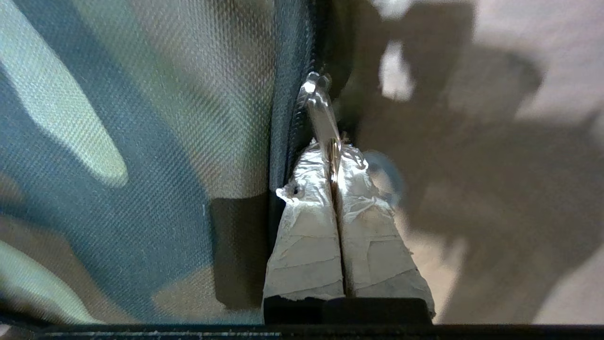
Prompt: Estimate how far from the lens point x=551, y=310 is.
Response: Approximately 30.8 centimeters.

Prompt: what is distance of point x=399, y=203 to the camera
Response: Roughly 28.7 centimeters.

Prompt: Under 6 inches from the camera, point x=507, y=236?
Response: No.

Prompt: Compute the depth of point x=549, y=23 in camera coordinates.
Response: The depth is 21.6 centimeters.

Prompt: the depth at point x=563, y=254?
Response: Around 28.3 centimeters.

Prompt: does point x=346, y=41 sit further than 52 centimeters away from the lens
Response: No.

